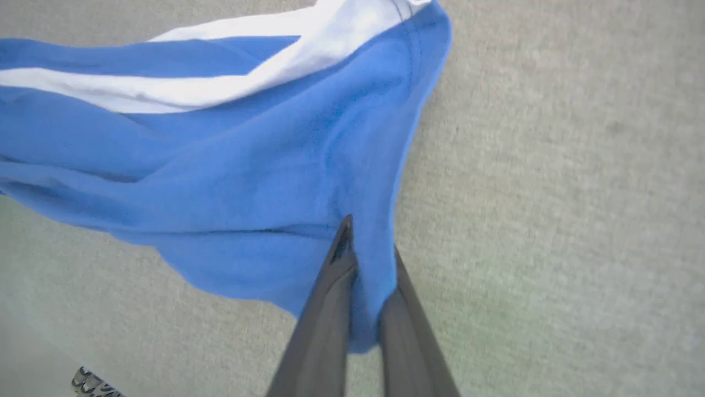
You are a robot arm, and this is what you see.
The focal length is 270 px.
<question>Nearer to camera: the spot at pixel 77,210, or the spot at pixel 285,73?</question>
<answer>the spot at pixel 285,73</answer>
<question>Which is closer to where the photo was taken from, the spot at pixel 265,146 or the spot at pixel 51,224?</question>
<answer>the spot at pixel 265,146</answer>
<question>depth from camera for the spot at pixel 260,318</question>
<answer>roughly 13.8 cm</answer>
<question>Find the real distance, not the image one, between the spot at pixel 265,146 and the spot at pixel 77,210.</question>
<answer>roughly 13.0 cm</answer>
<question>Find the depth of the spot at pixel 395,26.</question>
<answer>roughly 12.1 cm</answer>
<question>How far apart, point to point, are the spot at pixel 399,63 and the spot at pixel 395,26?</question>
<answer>roughly 1.8 cm</answer>
